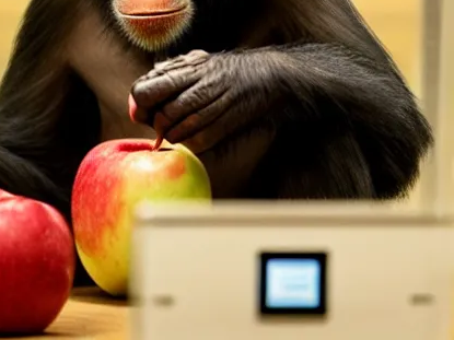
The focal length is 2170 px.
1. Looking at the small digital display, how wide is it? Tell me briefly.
Around 2.9 centimetres across.
